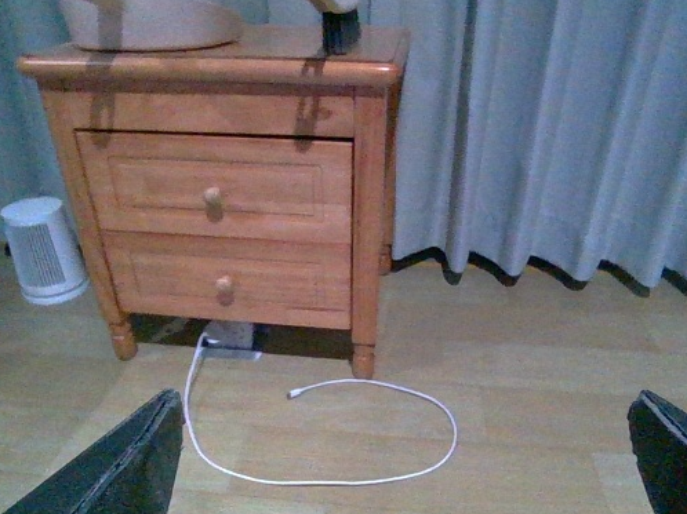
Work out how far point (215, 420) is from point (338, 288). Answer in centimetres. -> It comes to 27.8 centimeters.
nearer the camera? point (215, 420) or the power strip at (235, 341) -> Point (215, 420).
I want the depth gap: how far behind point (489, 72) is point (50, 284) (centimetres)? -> Approximately 18.0 centimeters.
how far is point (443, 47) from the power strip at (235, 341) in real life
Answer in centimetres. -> About 60.7 centimeters apart.
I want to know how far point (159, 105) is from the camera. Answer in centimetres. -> Estimated at 71.9 centimeters.
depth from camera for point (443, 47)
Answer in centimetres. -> I'd say 90.8 centimeters.
